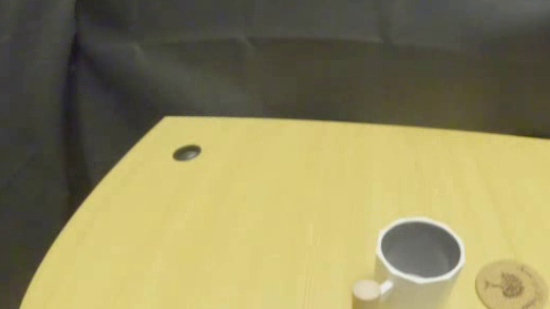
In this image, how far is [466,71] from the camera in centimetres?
60.0

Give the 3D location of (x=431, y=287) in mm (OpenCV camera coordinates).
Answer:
(125, 131, 242)

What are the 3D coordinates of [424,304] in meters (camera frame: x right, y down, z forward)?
(0.128, 0.161, 0.259)

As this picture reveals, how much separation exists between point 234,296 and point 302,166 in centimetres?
29.6

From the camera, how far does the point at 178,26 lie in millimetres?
788

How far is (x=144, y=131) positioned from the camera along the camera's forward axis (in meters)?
0.98

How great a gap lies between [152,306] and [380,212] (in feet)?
1.15

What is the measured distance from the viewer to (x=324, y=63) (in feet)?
2.37

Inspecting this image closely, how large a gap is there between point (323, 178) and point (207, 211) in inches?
7.83

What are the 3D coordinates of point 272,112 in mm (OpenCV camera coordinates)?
(-9, -117, 834)

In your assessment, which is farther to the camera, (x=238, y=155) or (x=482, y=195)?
(x=238, y=155)

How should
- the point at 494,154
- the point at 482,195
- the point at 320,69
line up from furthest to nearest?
1. the point at 320,69
2. the point at 494,154
3. the point at 482,195

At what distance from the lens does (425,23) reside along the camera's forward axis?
0.58 meters

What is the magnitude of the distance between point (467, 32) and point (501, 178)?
0.35 m

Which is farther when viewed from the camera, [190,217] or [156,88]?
[156,88]

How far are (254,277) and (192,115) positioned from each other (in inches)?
25.02

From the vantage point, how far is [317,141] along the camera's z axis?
25.90 inches

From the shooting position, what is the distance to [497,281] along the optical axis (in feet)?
1.02

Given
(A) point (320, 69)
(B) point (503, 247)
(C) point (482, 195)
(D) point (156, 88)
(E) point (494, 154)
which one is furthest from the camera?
(D) point (156, 88)

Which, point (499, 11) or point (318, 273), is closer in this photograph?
point (318, 273)

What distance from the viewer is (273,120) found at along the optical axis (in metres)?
0.76

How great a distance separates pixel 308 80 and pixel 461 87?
0.34m

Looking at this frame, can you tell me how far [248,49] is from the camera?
769mm
